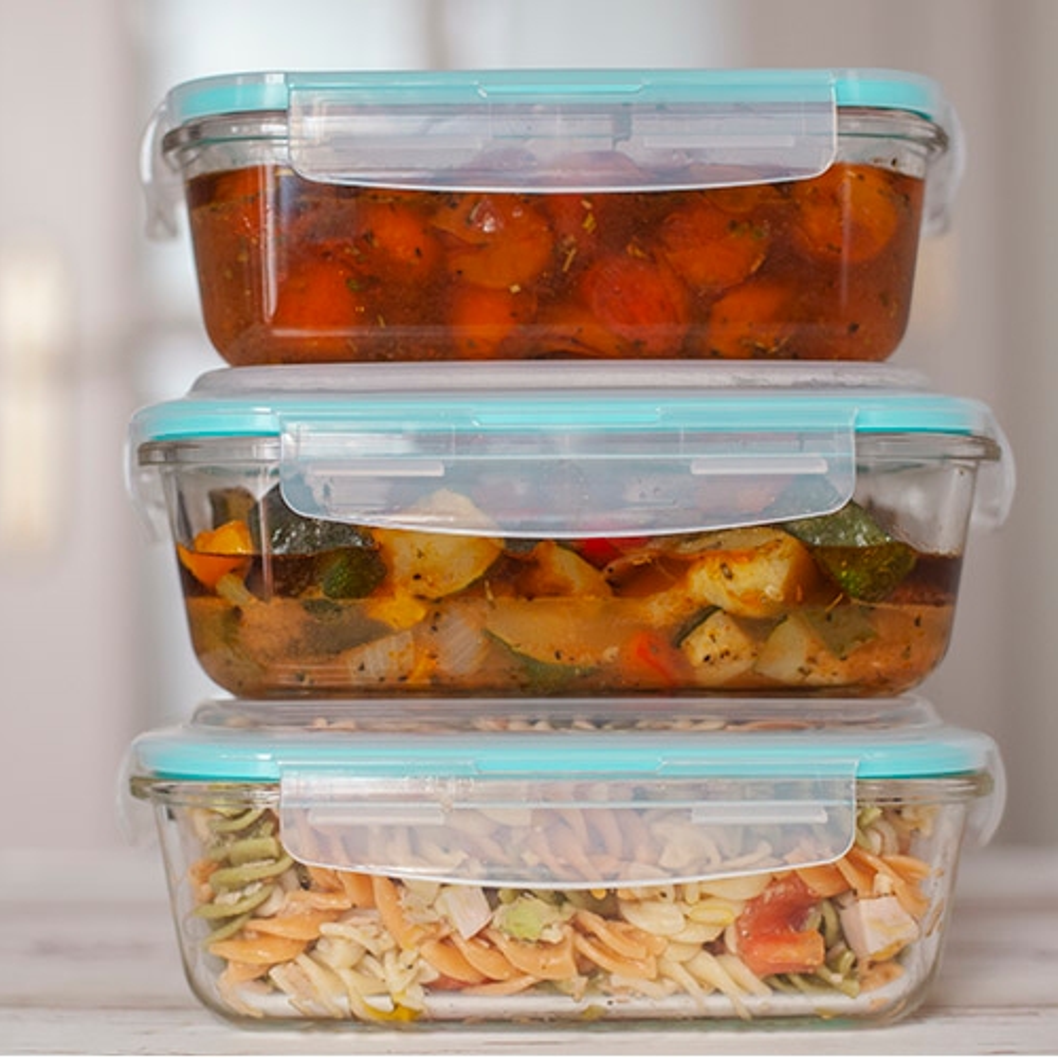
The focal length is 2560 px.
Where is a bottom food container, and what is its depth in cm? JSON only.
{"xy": [566, 858], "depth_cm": 58.0}
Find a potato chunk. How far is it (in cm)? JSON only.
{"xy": [439, 549], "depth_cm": 59.7}
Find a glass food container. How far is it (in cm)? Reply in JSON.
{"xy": [570, 527], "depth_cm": 59.8}
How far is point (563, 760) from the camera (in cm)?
58.4
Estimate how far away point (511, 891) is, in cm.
58.1
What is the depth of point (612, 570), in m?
0.600
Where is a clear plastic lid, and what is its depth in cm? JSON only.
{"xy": [576, 439], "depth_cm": 60.0}
